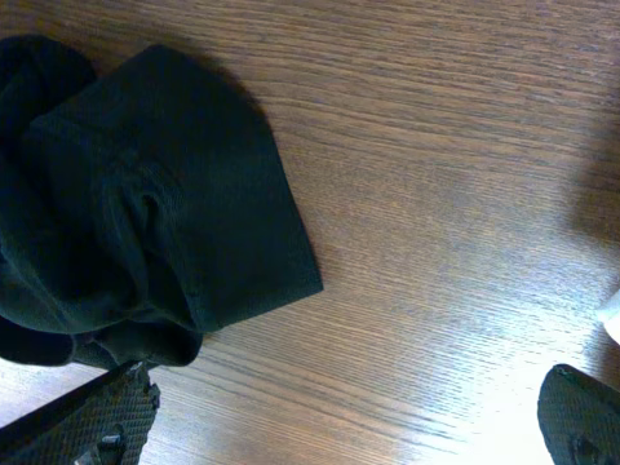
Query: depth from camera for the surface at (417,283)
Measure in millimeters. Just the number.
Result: 215
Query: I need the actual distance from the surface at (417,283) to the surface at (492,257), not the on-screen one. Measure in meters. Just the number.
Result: 0.040
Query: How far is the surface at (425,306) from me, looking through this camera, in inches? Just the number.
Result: 8.6
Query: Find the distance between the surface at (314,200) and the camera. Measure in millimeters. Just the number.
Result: 219
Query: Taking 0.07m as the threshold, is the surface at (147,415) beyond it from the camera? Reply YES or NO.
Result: YES.
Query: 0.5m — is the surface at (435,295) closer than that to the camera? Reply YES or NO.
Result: YES.
